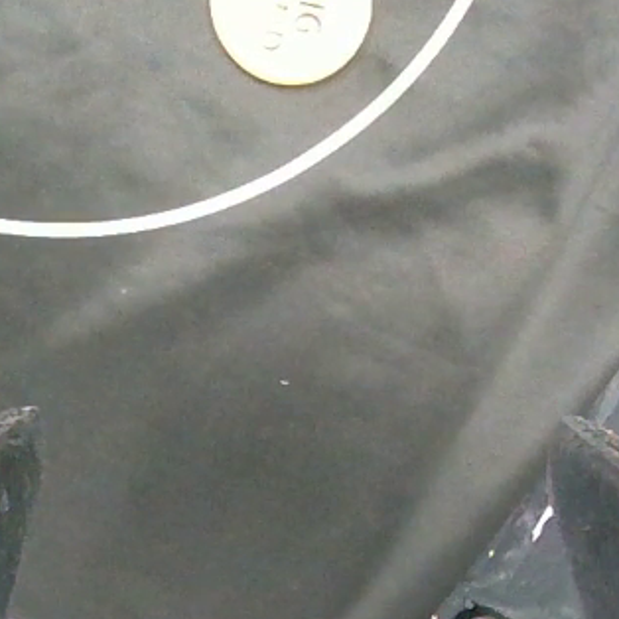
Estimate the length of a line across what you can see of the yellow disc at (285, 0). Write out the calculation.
Real span ≈ 5.1 cm
Edge pixels: (209, 0), (371, 0)
Apparent span = 371 − 209 = 162 px
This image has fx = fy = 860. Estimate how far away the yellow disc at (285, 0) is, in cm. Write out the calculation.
Depth = focal length × real span ÷ apparent span = 860 × 5.1 ÷ 162 = 27.1 cm
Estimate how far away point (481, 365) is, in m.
0.29
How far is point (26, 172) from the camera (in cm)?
27.2
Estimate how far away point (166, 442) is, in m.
0.29
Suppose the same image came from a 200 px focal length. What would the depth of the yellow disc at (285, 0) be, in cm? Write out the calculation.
Depth = focal length × real span ÷ apparent span = 200 × 5.1 ÷ 162 = 6.3 cm
